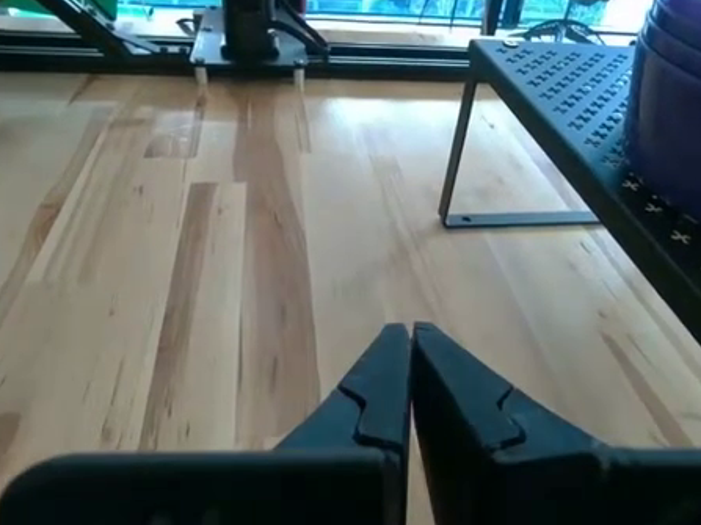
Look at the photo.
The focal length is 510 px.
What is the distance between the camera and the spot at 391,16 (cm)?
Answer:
311.1cm
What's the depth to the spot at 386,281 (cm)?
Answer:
34.3cm
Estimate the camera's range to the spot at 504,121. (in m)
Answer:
0.534m
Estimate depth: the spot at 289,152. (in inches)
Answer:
18.2in
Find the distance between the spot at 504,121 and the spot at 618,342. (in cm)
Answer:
29.8cm
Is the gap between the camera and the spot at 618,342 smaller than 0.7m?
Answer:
yes
